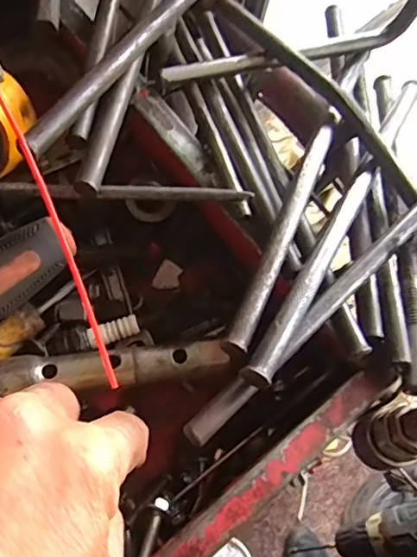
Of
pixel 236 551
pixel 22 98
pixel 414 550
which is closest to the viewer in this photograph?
pixel 22 98

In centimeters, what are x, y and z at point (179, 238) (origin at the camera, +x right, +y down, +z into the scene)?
(-1.6, -2.1, 27.7)

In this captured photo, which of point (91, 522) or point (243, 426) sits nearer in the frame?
point (91, 522)

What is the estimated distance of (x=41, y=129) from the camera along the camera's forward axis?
0.191m

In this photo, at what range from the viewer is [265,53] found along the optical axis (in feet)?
0.816

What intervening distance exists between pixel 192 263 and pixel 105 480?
0.139 metres

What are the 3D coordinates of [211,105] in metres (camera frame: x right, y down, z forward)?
(0.001, -0.081, 0.243)

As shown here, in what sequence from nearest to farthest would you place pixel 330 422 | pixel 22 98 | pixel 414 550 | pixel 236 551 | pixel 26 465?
1. pixel 26 465
2. pixel 330 422
3. pixel 22 98
4. pixel 414 550
5. pixel 236 551

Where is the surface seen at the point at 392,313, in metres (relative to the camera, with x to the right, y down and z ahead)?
(0.077, 0.015, 0.223)

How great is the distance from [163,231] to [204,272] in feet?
0.102

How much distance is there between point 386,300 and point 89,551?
0.152 m

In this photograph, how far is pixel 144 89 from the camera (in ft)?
0.786

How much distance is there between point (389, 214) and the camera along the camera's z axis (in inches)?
9.86

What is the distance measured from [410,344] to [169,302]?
0.115m

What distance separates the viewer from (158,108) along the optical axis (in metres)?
0.238

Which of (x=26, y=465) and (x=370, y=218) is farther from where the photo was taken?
(x=370, y=218)

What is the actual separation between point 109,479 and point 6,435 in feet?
0.117

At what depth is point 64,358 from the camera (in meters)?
0.227

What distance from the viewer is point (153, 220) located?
270 mm

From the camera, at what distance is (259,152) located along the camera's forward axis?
0.799 ft

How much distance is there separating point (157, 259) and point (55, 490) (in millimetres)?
143

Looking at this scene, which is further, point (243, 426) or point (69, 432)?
point (243, 426)

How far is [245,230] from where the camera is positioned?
0.230m
